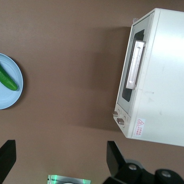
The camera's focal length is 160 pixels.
Question: In the left-right direction, how far is the oven near (172,75) from the fingers (cm)? Format: JSON Positive means left.
Answer: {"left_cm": -27.1}

Question: Left/right offset of the handle near (135,65) with respect to the end effector (cm)? Format: JSON Positive means left.
Answer: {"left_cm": -17.6}

Question: What's the forward offset of the oven near (172,75) from the fingertips along the tool axis (cm)? Format: JSON
Answer: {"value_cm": 26.4}

Question: How far is it, along the gripper's heading, from the fingertips to the handle near (135,65) (cm)? Format: JSON
Answer: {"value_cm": 27.9}

